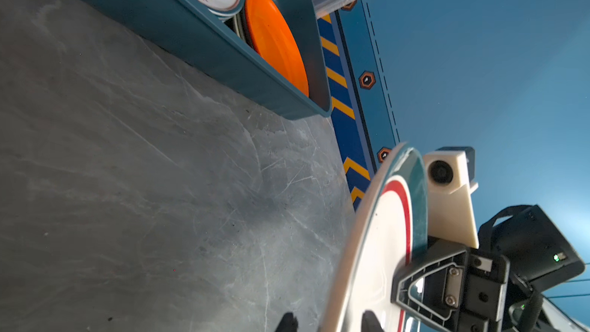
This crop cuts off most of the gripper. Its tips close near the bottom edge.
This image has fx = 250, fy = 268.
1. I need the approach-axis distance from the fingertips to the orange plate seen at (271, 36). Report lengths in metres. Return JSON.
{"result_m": 0.334}
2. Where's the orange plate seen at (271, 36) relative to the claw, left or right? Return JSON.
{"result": "left"}
